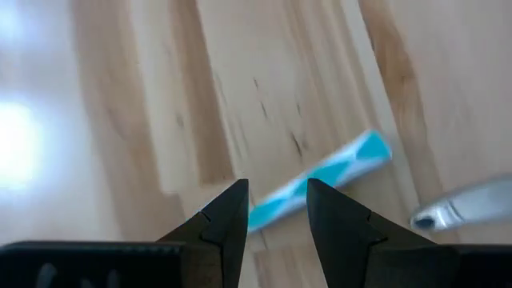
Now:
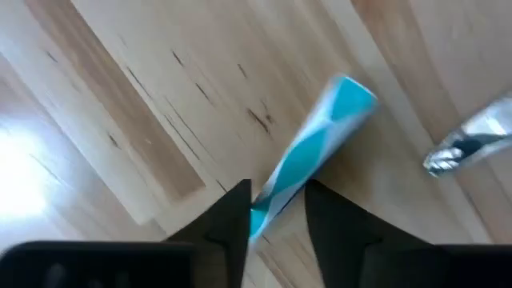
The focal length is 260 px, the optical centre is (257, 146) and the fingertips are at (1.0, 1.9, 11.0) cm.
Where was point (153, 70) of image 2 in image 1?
[235, 85]
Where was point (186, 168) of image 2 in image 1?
[226, 160]
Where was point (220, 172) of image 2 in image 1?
[251, 171]
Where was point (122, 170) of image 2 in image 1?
[174, 144]
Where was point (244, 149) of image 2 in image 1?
[277, 161]
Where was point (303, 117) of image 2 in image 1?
[330, 152]
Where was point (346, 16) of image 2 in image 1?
[379, 94]
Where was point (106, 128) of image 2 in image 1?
[180, 111]
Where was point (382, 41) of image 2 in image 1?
[399, 119]
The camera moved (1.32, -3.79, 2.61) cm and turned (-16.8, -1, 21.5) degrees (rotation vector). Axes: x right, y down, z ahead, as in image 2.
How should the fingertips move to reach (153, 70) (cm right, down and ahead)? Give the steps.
Same point in image 1: (235, 85)
Lens distortion: small
Corrected for the turn = (235, 85) rotated by (16.8, 1, -21.5) degrees = (199, 12)
Disparity in y = 12 − 70 = -58 px
Pixels from centre = 12 − 146 = -134 px
Depth = (focal length × move down − pixels from centre × move ahead) / disparity = (260 × (-3.79) − (-134) × 2.61) / (-58) = (-985.4 − (-349.74)) / (-58) = -635.66 / (-58) = 11.0 cm
Right of the camera = (x − centre x) × depth / focal length = (153 − 257) × 11.0 / 260 = -4.4 cm
Down from the camera = (y − centre y) × depth / focal length = (70 − 146) × 11.0 / 260 = -3.2 cm
Offset = (right, down, depth) − fingertips = (-4.4, -3.2, 11.0) − (1.0, 1.9, 11.0) = (-5.4, -5.1, 0.0) cm
Would the fingertips close on that exact spot? no
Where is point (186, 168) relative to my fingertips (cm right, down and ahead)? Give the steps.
Same point in image 1: (226, 160)
Lens distortion: small
Corrected for the turn = (226, 160) rotated by (16.8, 1, -21.5) degrees = (223, 94)
Disparity in y = 94 − 168 = -74 px
Pixels from centre = 94 − 146 = -52 px
Depth = (focal length × move down − pixels from centre × move ahead) / disparity = (260 × (-3.79) − (-52) × 2.61) / (-74) = (-985.4 − (-135.72)) / (-74) = -849.68 / (-74) = 11.5 cm
Right of the camera = (x − centre x) × depth / focal length = (186 − 257) × 11.5 / 260 = -3.1 cm
Down from the camera = (y − centre y) × depth / focal length = (168 − 146) × 11.5 / 260 = 1.0 cm
Offset = (right, down, depth) − fingertips = (-3.1, 1.0, 11.5) − (1.0, 1.9, 11.0) = (-4.1, -0.9, 0.5) cm
Would the fingertips close on that exact spot? maybe
